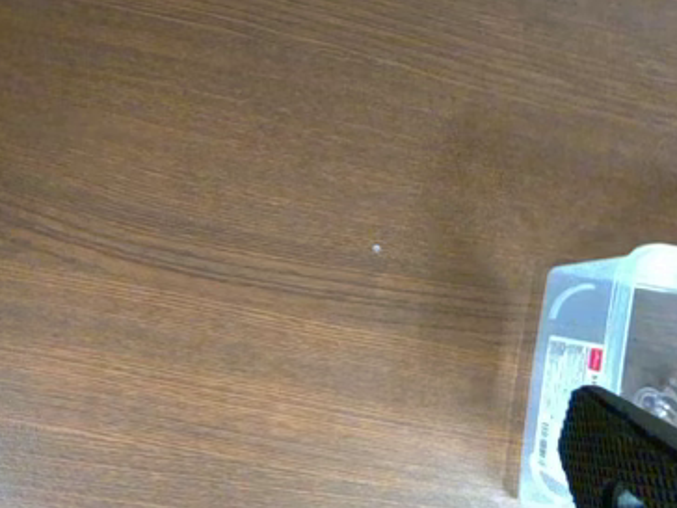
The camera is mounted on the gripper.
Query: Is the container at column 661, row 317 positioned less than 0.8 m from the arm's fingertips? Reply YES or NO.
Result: YES
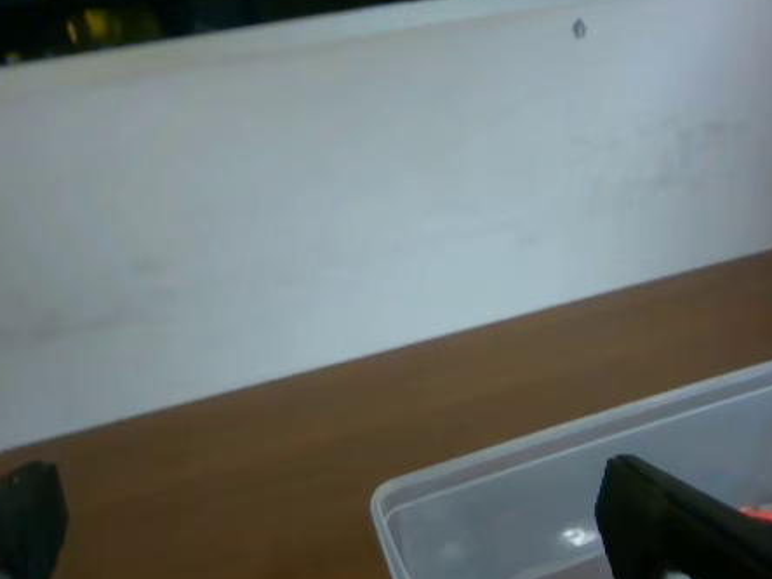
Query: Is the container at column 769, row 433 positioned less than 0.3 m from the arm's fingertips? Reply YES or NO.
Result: NO
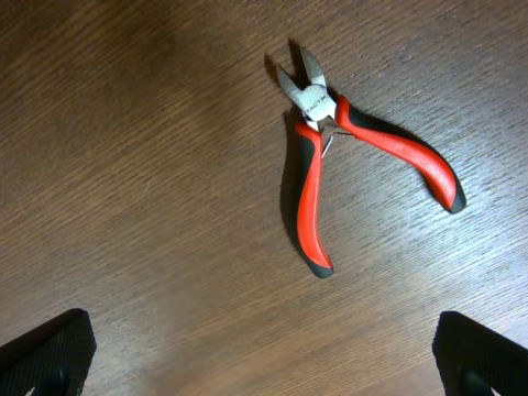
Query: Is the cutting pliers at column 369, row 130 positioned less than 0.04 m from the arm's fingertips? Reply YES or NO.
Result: NO
